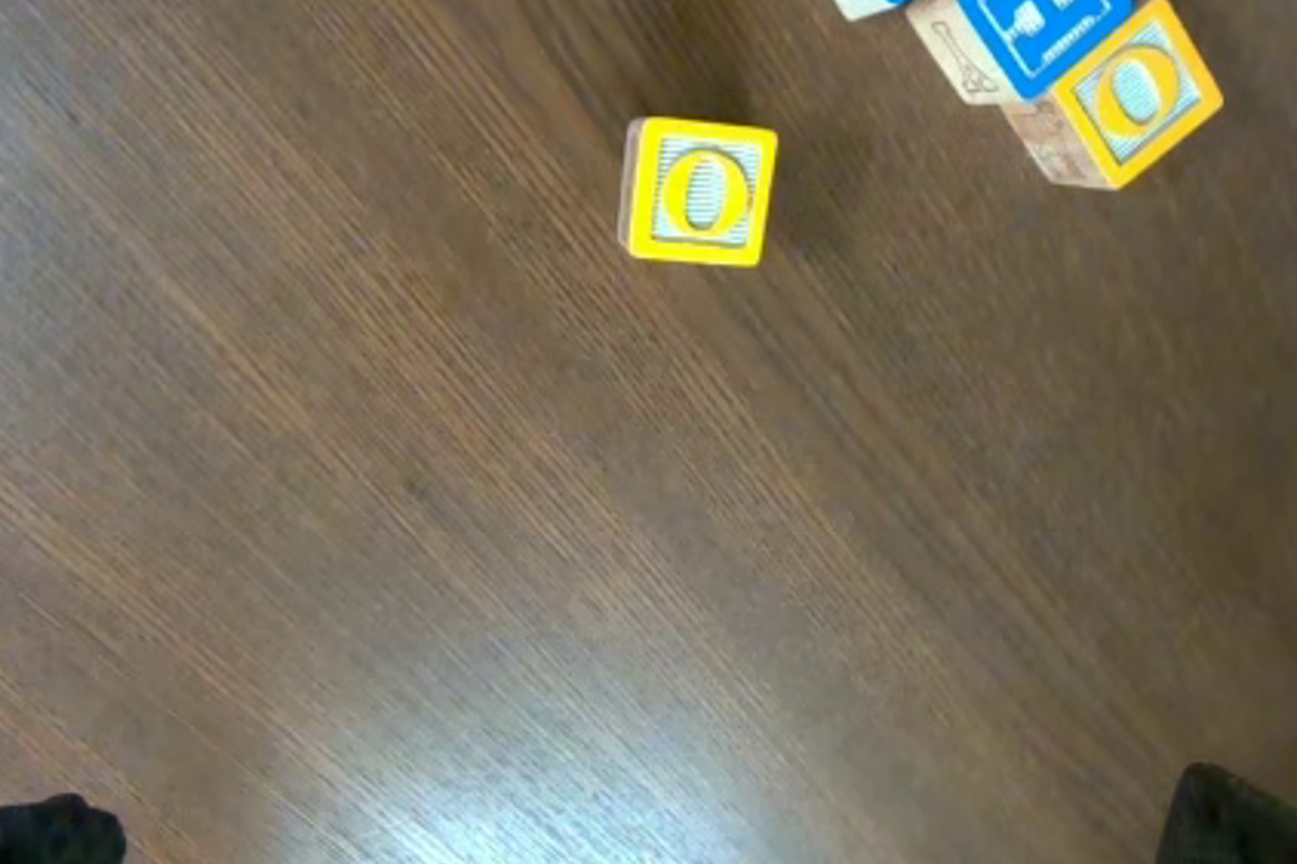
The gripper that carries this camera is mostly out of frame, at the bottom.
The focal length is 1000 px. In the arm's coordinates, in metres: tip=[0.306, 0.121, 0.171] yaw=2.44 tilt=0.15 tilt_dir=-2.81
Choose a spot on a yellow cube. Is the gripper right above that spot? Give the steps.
Yellow cube: pixel (693, 161)
Where the gripper would land: (552, 405)
Gap right in the picture ≈ 0.031 m
Gap up in the picture ≈ 0.063 m
Picture right, in the arm's axes = (cos(yaw), sin(yaw)) = (cos(2.44), sin(2.44)) = (-0.764, 0.645)
Picture up, in the arm's axes = (-sin(yaw), cos(yaw)) = (-0.645, -0.764)
Move = gap right × picture right + gap up × picture up = 0.031 × (-0.764, 0.645) + 0.063 × (-0.645, -0.764) = (-0.064, -0.028) m
Goal = tip + move = (0.306, 0.121) + (-0.064, -0.028) = (0.242, 0.093) m
Distance to move = √((-0.064)² + (-0.028)²) = 0.070 m
Lined up (within 0.02 m)? 0.070 ≥ 0.02, so no
